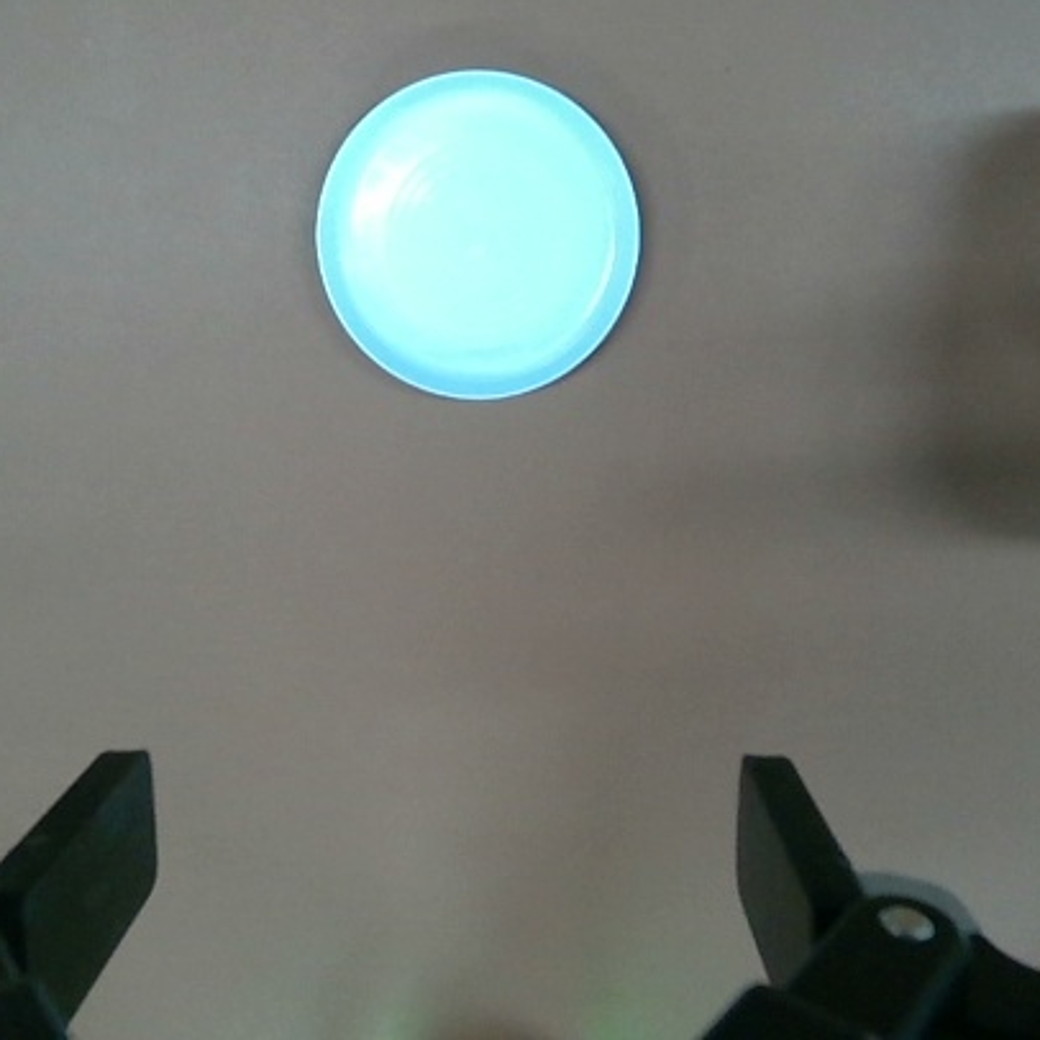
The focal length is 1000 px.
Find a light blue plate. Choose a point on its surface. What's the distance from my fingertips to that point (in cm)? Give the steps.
Where the fingertips would meet: pixel (445, 811), depth ~ 16.4 cm
Light blue plate: pixel (480, 234), depth ~ 58.0 cm
Forward = object depth - fingertip depth = 58.0 - 16.4 = 41.6 cm
Right of the fingertips ~ -0.6 cm
Down from the fingertips ~ -18.0 cm
Distance = sqrt(forward**2 + right**2 + down**2) = sqrt(41.6**2 + (-0.6)**2 + (-18.0)**2) = 45.3 cm
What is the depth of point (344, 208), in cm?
57.3
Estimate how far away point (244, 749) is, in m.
0.66
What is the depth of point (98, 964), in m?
0.13
